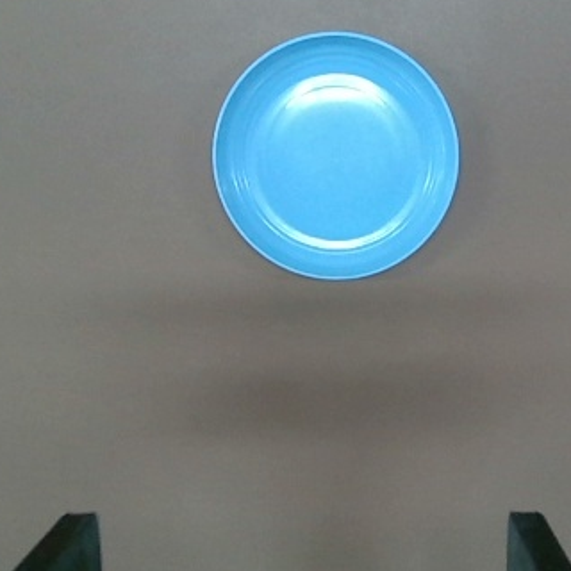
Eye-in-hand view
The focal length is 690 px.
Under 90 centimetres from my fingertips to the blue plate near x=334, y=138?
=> Yes
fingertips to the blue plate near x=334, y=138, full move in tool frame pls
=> 0.3 centimetres to the left, 13.1 centimetres up, 41.8 centimetres forward
